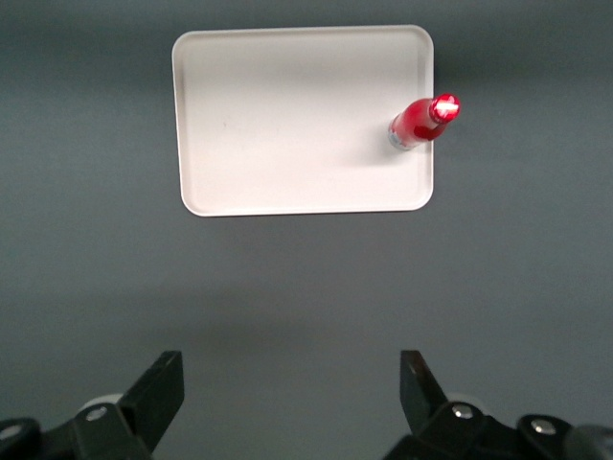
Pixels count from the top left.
From the viewpoint of this photo, the bottle located at x=421, y=121 is 40.8 cm away.
From the viewpoint of this photo, the tray located at x=287, y=125 is 54.9 cm away.
From the viewpoint of this photo, the point at x=22, y=357 is 59.1 cm away.
From the viewpoint of this photo, the point at x=234, y=161 is 55.5 cm away.
From the viewpoint of this photo, the point at x=255, y=37 is 53.4 cm away.
From the viewpoint of this photo, the point at x=5, y=260 is 57.1 cm away.
The point at x=85, y=304 appears at a camera distance of 58.1 cm.
The depth of the point at x=577, y=368 is 60.1 cm.
